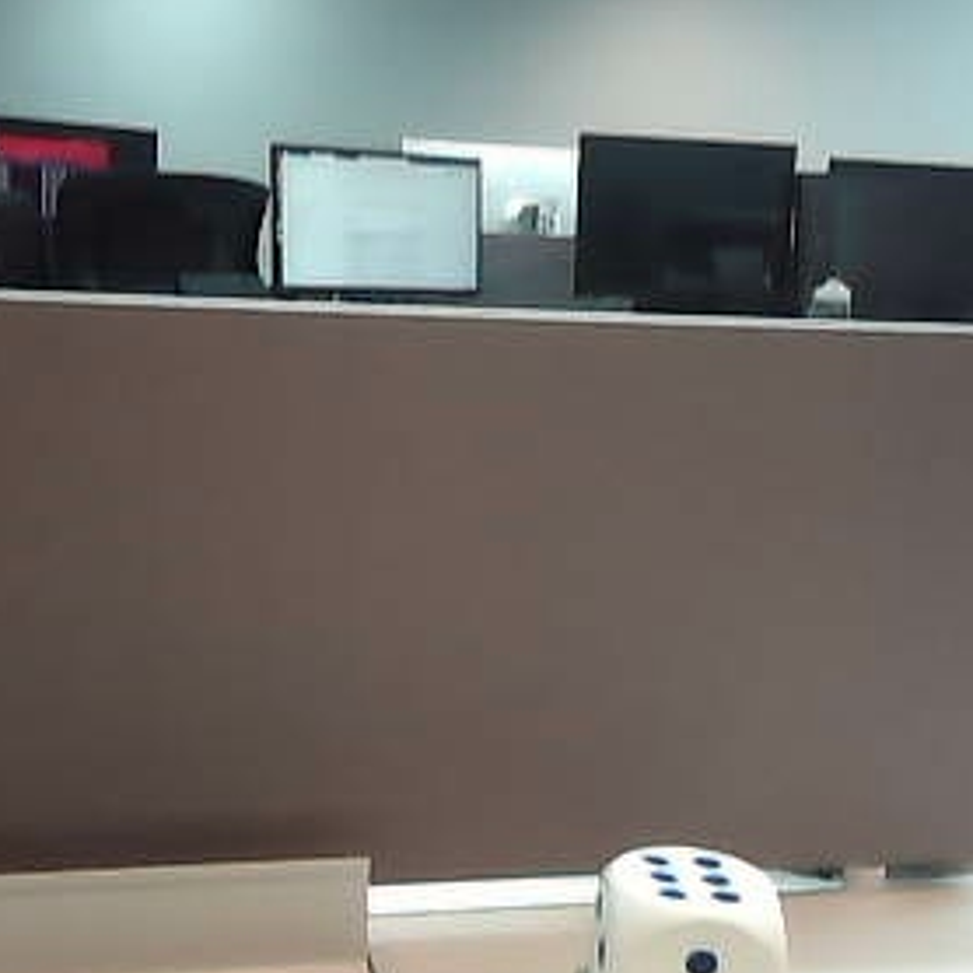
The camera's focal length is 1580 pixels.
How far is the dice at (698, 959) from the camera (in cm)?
73.2
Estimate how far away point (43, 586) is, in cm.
79.0
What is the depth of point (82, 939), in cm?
80.7
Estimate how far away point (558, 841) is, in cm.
89.8
